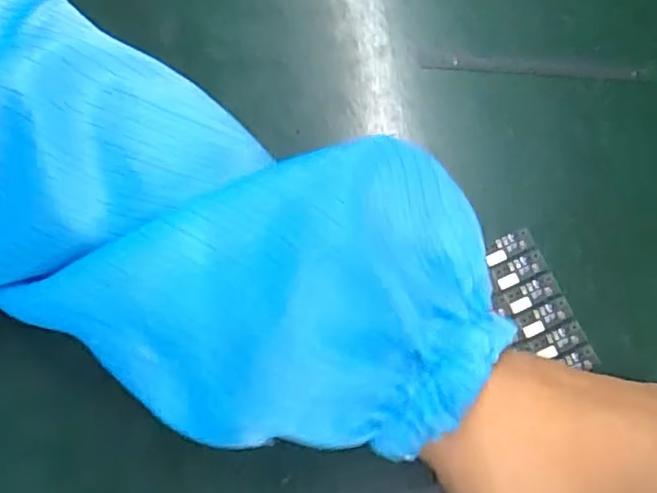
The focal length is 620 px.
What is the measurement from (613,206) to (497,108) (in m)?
0.063

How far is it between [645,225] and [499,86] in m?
0.082

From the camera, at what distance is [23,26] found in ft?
0.633

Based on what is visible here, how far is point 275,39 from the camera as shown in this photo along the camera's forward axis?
27.1cm

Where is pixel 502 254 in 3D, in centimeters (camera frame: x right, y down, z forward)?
(6.8, 0.3, 23.9)

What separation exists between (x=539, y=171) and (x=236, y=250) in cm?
14.9

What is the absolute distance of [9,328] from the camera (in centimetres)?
24.3

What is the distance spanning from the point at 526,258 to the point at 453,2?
0.383ft

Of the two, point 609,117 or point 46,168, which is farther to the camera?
point 609,117

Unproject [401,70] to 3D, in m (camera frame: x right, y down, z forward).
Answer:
(0.031, -0.076, 0.266)

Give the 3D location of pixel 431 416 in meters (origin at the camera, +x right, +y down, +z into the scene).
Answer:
(0.025, 0.041, 0.151)

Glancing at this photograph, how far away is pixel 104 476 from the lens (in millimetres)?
226

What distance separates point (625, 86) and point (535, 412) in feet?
0.527

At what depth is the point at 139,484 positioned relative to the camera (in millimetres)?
224

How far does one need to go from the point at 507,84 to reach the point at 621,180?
0.061 m

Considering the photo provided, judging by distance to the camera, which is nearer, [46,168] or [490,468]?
[490,468]

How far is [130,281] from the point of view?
165 millimetres

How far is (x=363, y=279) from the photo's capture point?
0.490 feet

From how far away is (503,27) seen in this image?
0.262 metres

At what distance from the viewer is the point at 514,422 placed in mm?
156

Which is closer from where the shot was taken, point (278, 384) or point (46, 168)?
point (278, 384)

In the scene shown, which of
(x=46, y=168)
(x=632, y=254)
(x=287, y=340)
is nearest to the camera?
(x=287, y=340)

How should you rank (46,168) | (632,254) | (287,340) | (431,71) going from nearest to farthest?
(287,340) → (46,168) → (632,254) → (431,71)
